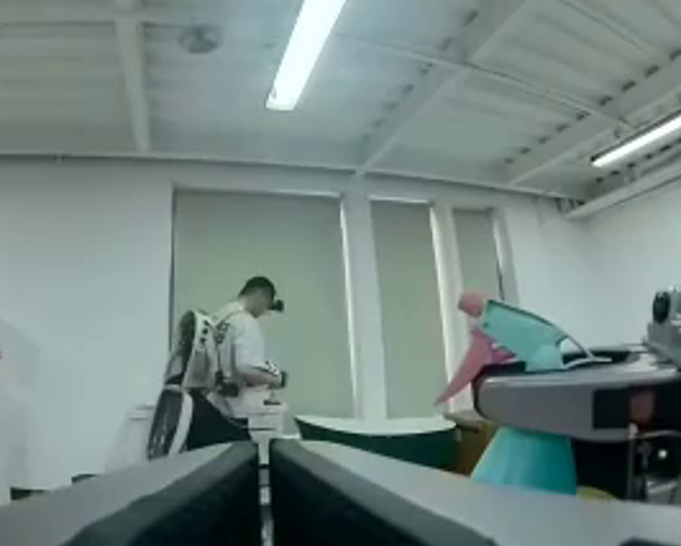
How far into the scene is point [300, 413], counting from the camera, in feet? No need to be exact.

10 feet

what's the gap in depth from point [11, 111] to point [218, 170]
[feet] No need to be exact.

3 feet

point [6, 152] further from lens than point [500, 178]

no

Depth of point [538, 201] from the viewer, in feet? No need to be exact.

15 feet

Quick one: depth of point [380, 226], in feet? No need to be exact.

12 feet

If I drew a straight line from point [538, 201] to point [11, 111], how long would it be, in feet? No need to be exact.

17 feet

